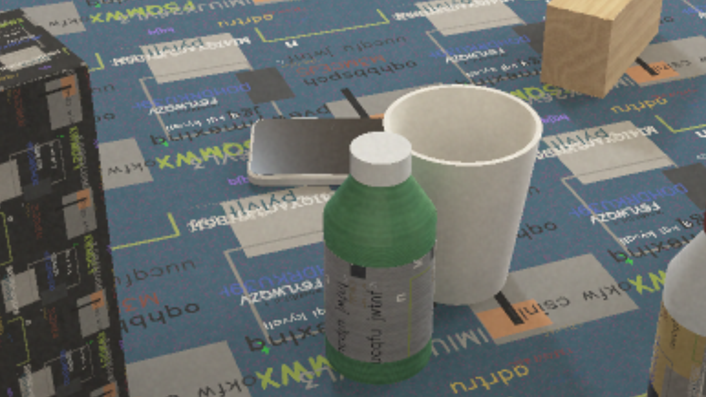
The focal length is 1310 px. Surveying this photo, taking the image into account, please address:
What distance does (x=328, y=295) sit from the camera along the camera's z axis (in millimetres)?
670

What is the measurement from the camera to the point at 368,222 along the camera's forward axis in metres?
0.633

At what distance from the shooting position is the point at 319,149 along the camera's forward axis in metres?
0.859

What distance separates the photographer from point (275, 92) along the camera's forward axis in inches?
36.94

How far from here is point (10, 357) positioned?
571mm

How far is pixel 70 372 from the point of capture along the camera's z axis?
59.5 cm

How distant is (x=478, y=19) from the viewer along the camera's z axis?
40.84 inches

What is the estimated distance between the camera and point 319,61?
3.207ft

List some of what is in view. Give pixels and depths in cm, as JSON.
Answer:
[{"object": "cup", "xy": [470, 189], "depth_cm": 68.0}]
